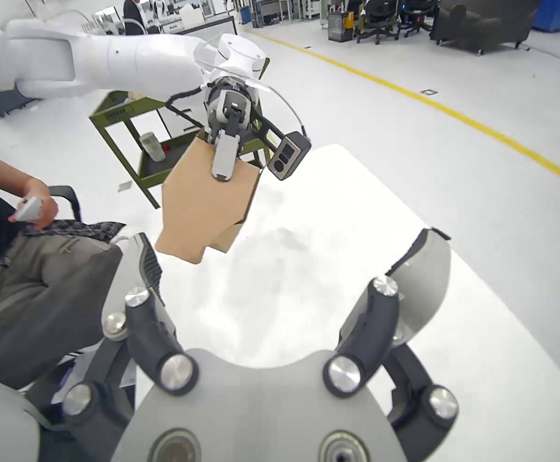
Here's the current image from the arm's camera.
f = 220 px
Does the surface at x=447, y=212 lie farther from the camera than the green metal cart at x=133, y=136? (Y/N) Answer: Y
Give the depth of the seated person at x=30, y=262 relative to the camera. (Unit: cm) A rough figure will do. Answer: 52 cm
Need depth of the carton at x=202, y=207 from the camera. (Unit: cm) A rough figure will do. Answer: 21 cm
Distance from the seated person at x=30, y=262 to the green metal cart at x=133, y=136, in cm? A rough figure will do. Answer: 73 cm
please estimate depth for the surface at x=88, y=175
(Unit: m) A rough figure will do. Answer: 1.93 m
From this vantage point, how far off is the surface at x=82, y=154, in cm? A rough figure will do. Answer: 224 cm
